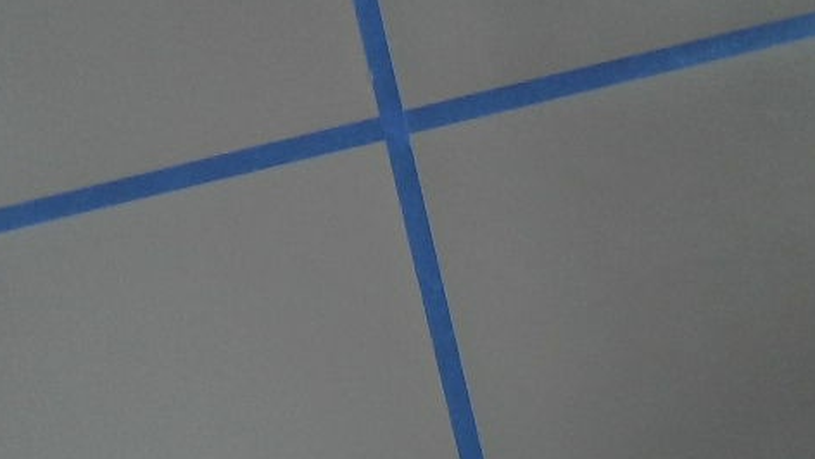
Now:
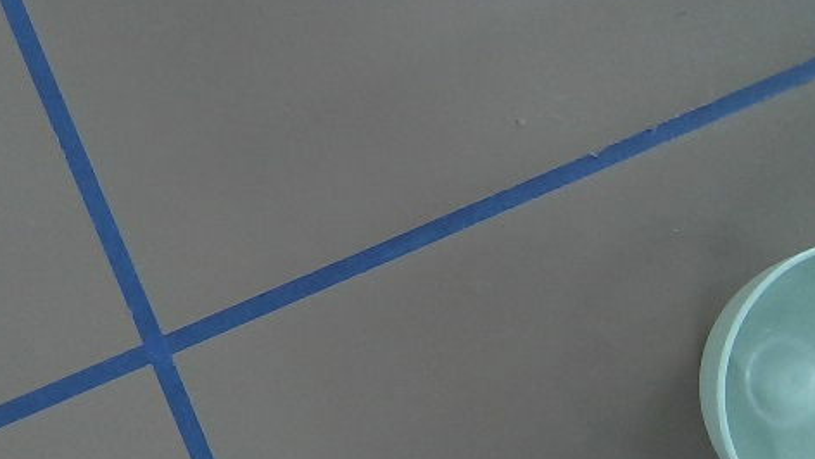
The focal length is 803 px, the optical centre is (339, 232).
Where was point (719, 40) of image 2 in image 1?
out of view
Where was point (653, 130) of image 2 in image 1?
out of view
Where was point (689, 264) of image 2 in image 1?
out of view
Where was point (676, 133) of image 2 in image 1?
out of view
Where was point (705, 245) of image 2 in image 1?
out of view
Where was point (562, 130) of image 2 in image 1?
out of view
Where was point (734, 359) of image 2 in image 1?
out of view
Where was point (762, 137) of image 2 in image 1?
out of view
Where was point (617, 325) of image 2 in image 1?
out of view
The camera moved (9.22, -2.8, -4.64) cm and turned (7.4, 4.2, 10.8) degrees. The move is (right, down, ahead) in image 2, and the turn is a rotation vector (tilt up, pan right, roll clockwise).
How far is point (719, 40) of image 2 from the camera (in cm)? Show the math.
In image 1: out of view, so can't triangulate
Estimated depth ≈ 40.9 cm
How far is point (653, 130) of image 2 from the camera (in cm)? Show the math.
In image 1: out of view, so can't triangulate
Estimated depth ≈ 40.5 cm
